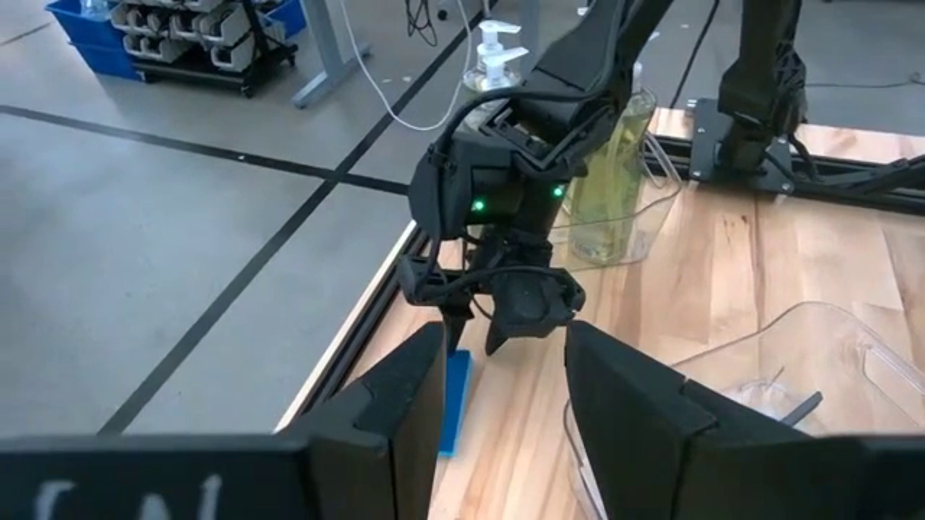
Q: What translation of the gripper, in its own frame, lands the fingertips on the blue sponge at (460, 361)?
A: Left 1.7 centimeters; down 19.9 centimeters; forward 31.6 centimeters
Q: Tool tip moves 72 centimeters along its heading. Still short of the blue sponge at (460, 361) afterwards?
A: No
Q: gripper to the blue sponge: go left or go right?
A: Left
